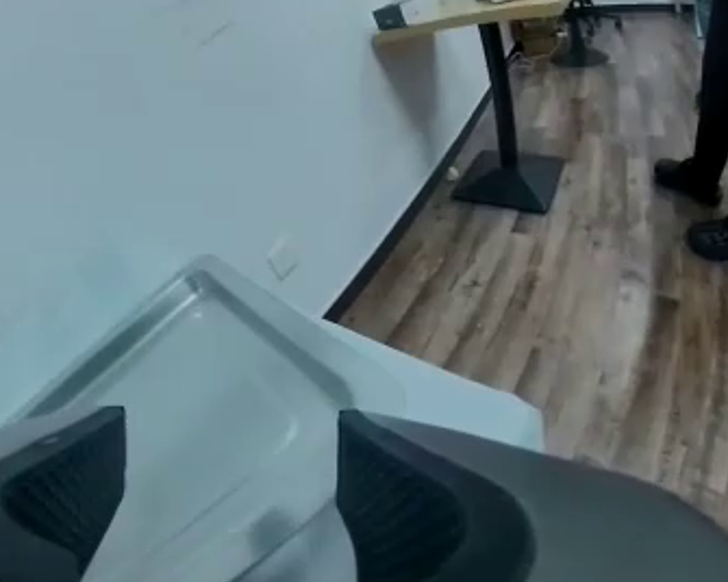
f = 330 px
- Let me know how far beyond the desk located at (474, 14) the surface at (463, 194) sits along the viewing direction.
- 22.6 in
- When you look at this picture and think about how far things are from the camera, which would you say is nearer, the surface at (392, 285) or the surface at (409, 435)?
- The surface at (409, 435)
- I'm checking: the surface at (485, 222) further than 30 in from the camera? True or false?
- True
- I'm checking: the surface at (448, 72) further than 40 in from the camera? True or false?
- True
